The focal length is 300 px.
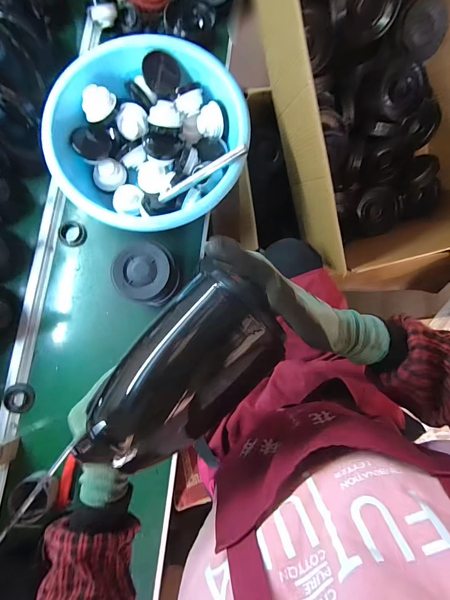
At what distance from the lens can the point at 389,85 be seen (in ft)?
2.254

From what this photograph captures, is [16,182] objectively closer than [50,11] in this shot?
Yes

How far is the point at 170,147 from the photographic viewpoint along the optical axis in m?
0.654

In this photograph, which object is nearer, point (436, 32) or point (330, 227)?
point (330, 227)

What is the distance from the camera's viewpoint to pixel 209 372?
12.41 inches

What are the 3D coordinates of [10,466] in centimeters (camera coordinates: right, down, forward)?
(-43.8, 34.0, 60.4)

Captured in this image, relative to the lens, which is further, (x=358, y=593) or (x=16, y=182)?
(x=16, y=182)

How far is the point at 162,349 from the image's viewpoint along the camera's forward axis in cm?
29.6

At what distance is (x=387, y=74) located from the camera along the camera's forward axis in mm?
664

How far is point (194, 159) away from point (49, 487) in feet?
2.408

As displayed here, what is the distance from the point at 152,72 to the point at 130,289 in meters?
0.499

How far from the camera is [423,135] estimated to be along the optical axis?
784 mm

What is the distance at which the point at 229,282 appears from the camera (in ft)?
0.949

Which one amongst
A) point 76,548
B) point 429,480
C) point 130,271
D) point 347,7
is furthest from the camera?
point 347,7

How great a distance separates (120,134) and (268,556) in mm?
763

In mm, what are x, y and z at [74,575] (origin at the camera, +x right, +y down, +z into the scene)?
(-146, 269, 288)

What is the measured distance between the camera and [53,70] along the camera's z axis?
2.289ft

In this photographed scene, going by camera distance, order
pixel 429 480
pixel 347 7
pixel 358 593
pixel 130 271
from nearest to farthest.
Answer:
1. pixel 358 593
2. pixel 429 480
3. pixel 130 271
4. pixel 347 7

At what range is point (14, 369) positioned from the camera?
24.66 inches

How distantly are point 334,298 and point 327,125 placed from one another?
0.440m

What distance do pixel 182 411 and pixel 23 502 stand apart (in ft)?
1.639

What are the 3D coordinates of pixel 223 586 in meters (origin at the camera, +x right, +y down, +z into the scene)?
(-0.001, 0.210, 0.217)

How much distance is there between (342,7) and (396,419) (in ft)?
2.676
